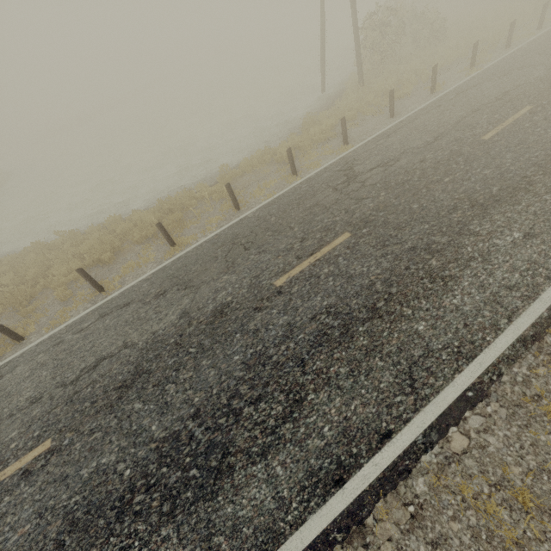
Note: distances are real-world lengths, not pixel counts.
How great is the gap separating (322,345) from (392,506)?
2270 mm

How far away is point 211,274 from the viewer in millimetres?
7246

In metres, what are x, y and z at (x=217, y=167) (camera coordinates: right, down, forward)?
(-3.02, -5.61, 14.30)

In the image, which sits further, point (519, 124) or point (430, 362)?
point (519, 124)

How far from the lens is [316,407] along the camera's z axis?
13.9ft

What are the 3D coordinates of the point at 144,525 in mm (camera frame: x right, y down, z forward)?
(-1810, 3449, 3799)

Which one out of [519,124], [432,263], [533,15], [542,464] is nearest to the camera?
[542,464]

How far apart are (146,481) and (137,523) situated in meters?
0.46

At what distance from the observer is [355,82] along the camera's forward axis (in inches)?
619

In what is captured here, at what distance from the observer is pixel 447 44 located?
1639cm

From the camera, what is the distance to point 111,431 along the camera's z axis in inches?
192

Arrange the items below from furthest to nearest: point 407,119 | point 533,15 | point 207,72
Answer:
point 207,72 > point 533,15 > point 407,119

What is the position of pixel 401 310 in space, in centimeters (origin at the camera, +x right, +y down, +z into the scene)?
(226, 62, 493)

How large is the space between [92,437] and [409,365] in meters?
5.58

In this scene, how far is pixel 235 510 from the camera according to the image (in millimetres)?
3645

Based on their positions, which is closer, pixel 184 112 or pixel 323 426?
pixel 323 426

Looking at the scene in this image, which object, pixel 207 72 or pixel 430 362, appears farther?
pixel 207 72

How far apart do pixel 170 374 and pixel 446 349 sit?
4.90m

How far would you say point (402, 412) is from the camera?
3.89m

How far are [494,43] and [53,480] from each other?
21.0 meters

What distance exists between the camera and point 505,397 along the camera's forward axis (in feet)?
12.4

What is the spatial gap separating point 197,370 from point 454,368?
431 cm

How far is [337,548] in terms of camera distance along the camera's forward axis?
324cm
